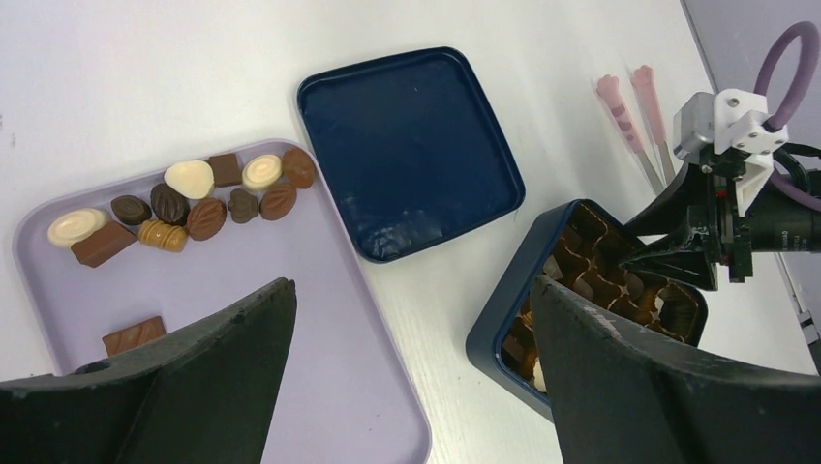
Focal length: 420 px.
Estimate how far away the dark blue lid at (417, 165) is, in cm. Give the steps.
Actual size ≈ 19.0 cm
Edges: (374, 60), (448, 239)
Size in the image = sqrt((448 - 374)^2 + (239 - 60)^2) = 194 px
Distance = focal length * actual size / size in the image = 420 * 19.0 / 194 = 41.1 cm
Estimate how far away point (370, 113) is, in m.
0.401
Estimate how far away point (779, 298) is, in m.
0.531
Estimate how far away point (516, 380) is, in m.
0.341
